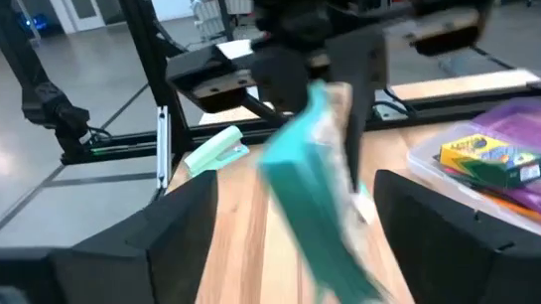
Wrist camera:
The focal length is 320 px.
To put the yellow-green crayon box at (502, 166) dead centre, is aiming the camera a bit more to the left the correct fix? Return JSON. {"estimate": "no"}
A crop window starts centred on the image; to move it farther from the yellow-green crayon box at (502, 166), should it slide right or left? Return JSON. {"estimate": "left"}
